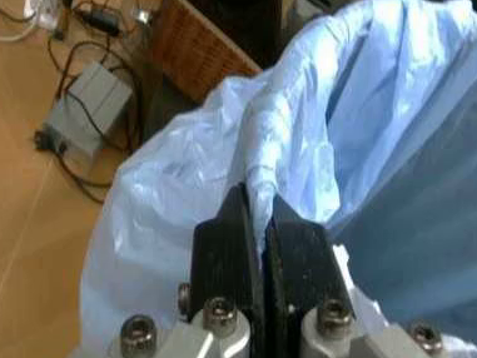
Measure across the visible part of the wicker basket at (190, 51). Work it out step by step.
True size ≈ 17.5 cm
Edges: (167, 75), (216, 26)
Size in pixels = √((216 − 167)² + (75 − 26)²) = 69 px
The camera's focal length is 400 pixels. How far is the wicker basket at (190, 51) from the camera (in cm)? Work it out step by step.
Depth = focal length × true size / size in pixels = 400 × 17.5 / 69 = 101.4 cm
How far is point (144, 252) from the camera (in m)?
0.147
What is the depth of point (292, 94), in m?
0.141
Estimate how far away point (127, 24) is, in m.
1.365
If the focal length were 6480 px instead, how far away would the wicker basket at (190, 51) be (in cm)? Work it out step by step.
Depth = focal length × true size / size in pixels = 6480 × 17.5 / 69 = 1643.5 cm
